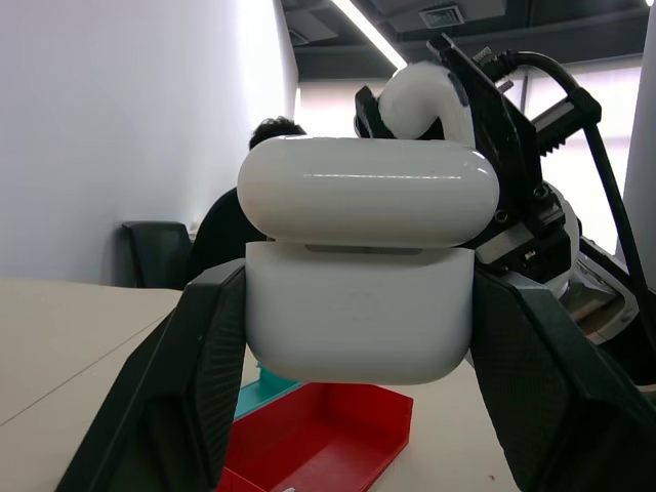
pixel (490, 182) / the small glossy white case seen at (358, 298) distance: 0.035 meters
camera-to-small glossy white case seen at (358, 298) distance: 0.085 meters
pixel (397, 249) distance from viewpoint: 0.085 meters
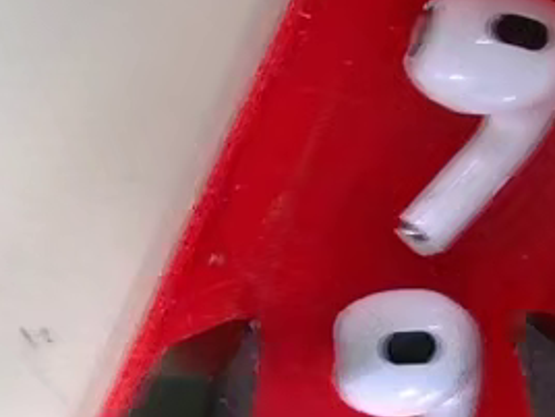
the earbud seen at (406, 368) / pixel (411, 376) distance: 0.001 meters
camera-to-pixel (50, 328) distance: 0.117 meters
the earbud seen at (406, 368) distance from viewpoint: 0.101 meters
